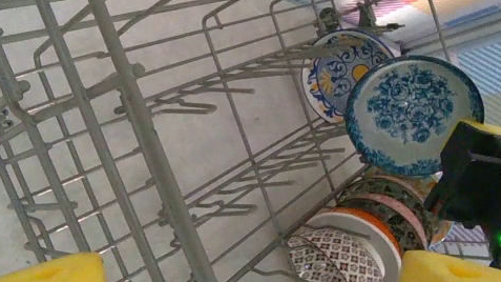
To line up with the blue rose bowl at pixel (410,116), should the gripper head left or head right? right
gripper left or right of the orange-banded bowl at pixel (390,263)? left
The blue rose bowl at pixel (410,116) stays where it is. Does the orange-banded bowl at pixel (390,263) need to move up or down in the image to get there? up
